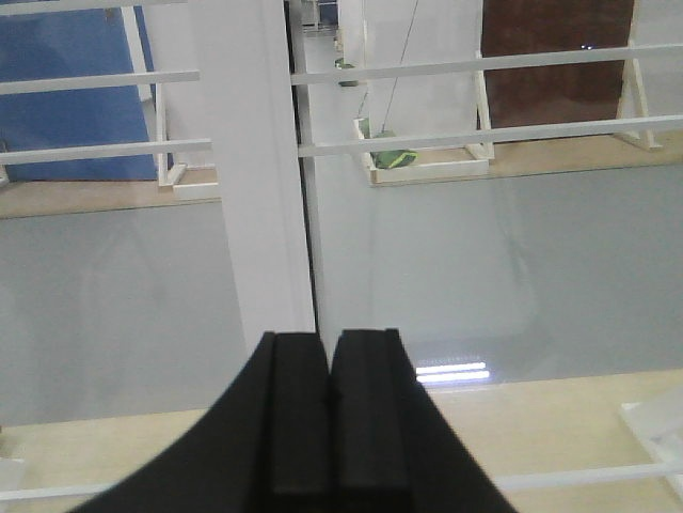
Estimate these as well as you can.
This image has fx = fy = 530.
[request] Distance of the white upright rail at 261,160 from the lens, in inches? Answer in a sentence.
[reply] Seen from the camera, the white upright rail at 261,160 lies at a depth of 18.8 inches.
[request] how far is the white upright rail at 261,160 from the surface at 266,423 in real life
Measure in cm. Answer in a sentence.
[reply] The white upright rail at 261,160 lies at a distance from the surface at 266,423 of about 41.0 centimetres.
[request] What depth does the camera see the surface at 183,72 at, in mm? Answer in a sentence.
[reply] The z-distance from the camera to the surface at 183,72 is 527 millimetres.
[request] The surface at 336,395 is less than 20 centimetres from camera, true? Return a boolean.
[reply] true
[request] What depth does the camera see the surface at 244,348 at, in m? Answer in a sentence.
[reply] From the lens, the surface at 244,348 is about 0.591 metres away.
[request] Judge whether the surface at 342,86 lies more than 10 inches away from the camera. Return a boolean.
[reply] true
